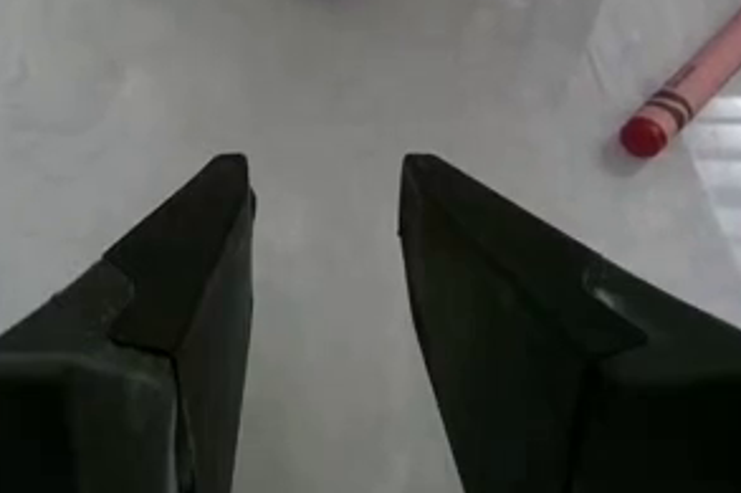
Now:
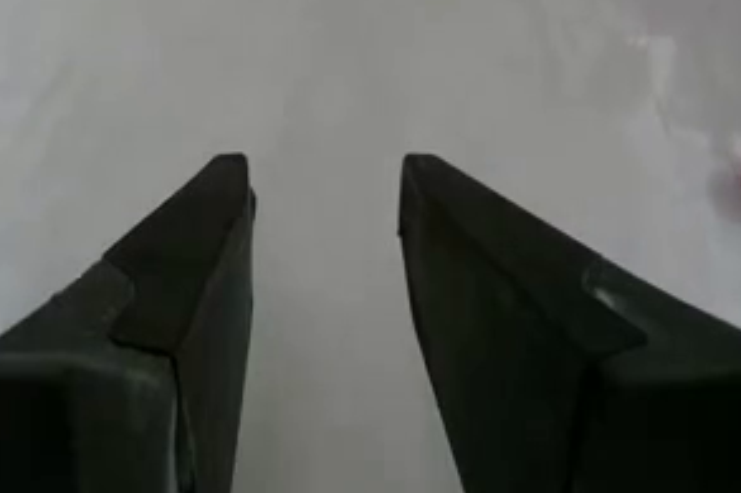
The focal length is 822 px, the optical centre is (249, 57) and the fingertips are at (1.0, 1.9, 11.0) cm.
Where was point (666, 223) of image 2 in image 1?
[554, 185]
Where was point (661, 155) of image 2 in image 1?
[550, 117]
